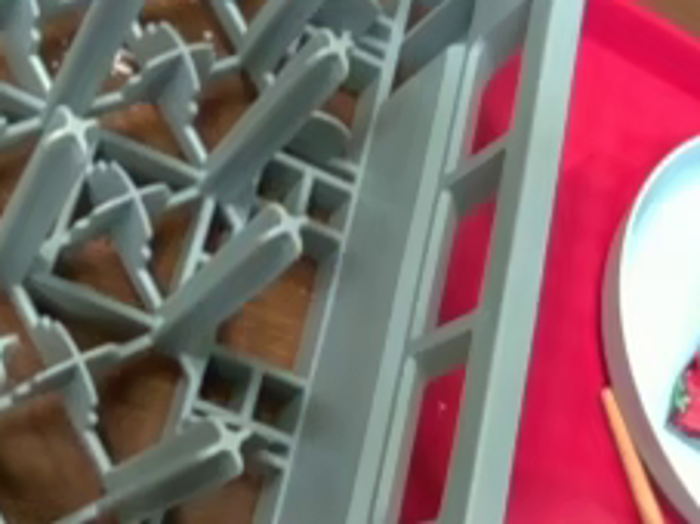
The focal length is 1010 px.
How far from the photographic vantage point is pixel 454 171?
0.29 meters

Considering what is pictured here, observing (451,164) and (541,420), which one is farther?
(541,420)

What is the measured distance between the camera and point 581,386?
14.63 inches

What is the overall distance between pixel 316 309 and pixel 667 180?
15.8 centimetres

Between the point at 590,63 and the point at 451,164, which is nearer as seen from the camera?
the point at 451,164

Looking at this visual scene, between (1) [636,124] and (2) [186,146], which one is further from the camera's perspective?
(1) [636,124]

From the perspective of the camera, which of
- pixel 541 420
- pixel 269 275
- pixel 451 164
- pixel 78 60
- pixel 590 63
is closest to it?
pixel 269 275

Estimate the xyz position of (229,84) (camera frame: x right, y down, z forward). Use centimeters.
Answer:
(-4.1, -5.9, 34.0)

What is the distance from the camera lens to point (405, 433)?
0.868ft

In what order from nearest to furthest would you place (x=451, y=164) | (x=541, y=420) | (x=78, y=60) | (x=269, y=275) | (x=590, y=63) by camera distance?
1. (x=269, y=275)
2. (x=78, y=60)
3. (x=451, y=164)
4. (x=541, y=420)
5. (x=590, y=63)

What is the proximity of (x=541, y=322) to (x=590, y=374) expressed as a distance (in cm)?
2.6

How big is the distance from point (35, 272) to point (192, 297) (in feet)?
0.16

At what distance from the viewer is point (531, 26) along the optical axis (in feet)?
0.94

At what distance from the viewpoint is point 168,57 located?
0.983 ft

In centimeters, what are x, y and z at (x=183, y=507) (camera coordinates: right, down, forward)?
(-4.8, 7.1, 28.5)

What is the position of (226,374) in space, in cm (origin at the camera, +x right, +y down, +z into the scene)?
(-3.7, 3.4, 29.9)

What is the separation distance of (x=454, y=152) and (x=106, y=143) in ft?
0.33

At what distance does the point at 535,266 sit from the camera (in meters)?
0.25

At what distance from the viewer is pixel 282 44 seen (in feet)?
1.07

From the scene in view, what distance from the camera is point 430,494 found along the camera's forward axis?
333 mm

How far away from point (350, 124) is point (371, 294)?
79 mm

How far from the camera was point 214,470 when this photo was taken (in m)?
0.21

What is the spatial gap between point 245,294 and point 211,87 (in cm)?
11.2
